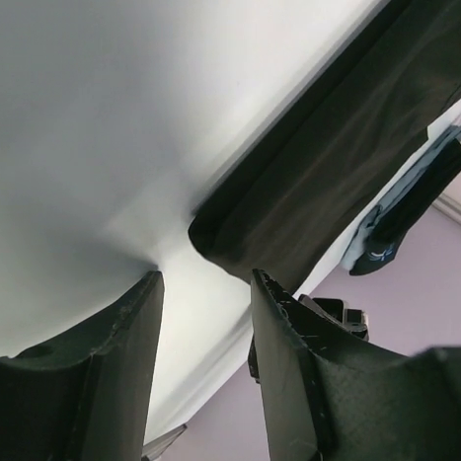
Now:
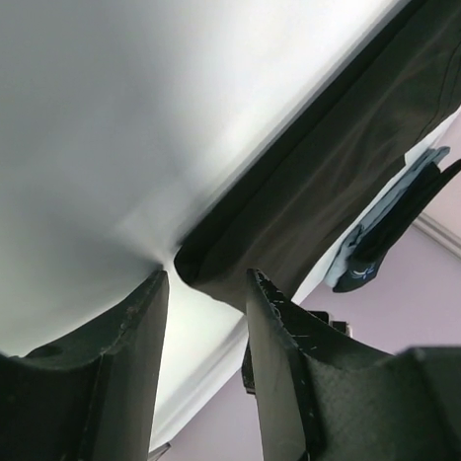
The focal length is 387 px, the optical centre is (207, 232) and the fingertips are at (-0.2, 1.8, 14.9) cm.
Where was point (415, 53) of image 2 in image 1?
[441, 10]
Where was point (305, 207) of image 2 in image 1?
[324, 177]
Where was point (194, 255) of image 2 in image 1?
[207, 226]
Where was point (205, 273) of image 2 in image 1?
[220, 245]
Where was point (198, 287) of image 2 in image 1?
[213, 259]
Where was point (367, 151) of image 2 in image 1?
[389, 120]
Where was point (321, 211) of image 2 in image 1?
[340, 184]
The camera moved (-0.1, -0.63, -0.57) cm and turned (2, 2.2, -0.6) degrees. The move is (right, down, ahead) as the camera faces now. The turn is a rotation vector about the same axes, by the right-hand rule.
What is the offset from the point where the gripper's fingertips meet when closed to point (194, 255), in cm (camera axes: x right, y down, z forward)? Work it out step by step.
In image 1: (207, 226)
Lens distortion: small
Corrected for the turn = (207, 226) rotated by (-2, -2.2, 0.6) degrees = (192, 239)
Parallax in y = 239 - 255 = -16 px
Pixels from centre = 239 - 232 = 7 px
Depth = (focal length · move down - pixels from centre · move ahead) / parallax = (387 · (-0.63) - 7 · (-0.57)) / (-16) = (-243.81 - (-3.99)) / (-16) = -239.82 / (-16) = 15.0 cm
Right of the camera = (x - centre x) · depth / focal length = (194 - 207) · 15.0 / 387 = -0.5 cm
Down from the camera = (y - centre y) · depth / focal length = (255 - 232) · 15.0 / 387 = 0.9 cm
From the fingertips = (right, down, depth) - fingertips = (-0.5, 0.9, 15.0) - (-0.2, 1.8, 14.9) = (-0.3, -0.9, 0.1) cm
Between the fingers? maybe
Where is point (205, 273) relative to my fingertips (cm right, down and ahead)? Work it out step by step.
In image 1: (220, 245)
Lens distortion: small, but the parallax is too slight for a reliable depth
Depth by eye ≈ 15.1 cm
Right of the camera = (x - centre x) · depth / focal length = (205 - 207) · 15.1 / 387 = -0.1 cm
Down from the camera = (y - centre y) · depth / focal length = (273 - 232) · 15.1 / 387 = 1.6 cm
From the fingertips = (right, down, depth) - fingertips = (-0.1, 1.6, 15.1) - (-0.2, 1.8, 14.9) = (0.1, -0.2, 0.2) cm
Between the fingers? yes
